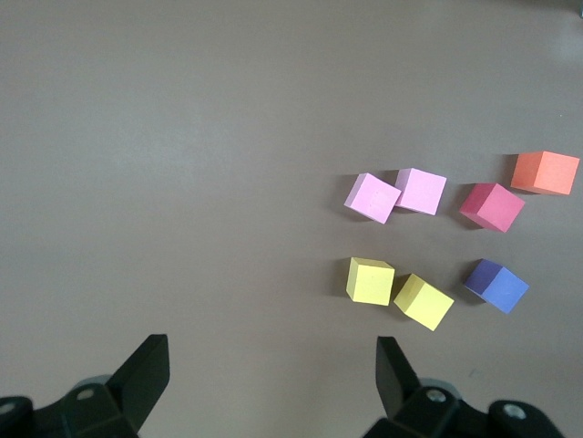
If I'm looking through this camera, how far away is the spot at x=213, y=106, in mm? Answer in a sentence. The estimated depth of the spot at x=213, y=106 from the camera is 598 mm.
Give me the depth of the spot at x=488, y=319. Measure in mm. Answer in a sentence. In camera coordinates, the spot at x=488, y=319 has a depth of 656 mm.
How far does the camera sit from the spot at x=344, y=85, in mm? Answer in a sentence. The spot at x=344, y=85 sits 601 mm from the camera.
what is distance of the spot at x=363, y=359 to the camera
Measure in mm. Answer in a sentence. Measured from the camera, the spot at x=363, y=359 is 656 mm away.
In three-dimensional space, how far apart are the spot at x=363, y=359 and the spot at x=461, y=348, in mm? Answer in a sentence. In the real scene, the spot at x=363, y=359 and the spot at x=461, y=348 are separated by 187 mm, point to point.
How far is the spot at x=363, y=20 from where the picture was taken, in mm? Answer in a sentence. The picture puts the spot at x=363, y=20 at a depth of 591 mm.
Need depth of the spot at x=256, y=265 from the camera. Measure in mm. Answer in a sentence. The spot at x=256, y=265 is at a depth of 630 mm.
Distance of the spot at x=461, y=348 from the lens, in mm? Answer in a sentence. The scene depth at the spot at x=461, y=348 is 660 mm.
